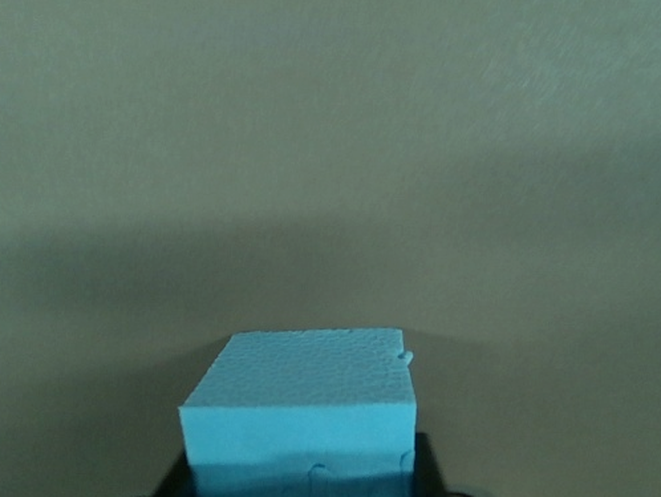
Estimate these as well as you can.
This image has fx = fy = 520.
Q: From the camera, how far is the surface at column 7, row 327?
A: 18.8 centimeters
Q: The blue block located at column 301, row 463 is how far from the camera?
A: 12.7 centimeters
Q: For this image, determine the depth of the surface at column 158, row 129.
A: 17.2 centimeters
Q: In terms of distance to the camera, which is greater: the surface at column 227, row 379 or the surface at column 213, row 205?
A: the surface at column 213, row 205
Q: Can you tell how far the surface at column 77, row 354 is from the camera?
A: 18.8 centimeters
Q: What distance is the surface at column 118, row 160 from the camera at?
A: 17.5 centimeters
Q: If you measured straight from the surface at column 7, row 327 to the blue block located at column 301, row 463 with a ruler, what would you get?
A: 12.9 centimeters
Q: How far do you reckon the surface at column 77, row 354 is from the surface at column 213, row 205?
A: 7.6 centimeters
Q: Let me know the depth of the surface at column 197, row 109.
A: 17.0 centimeters
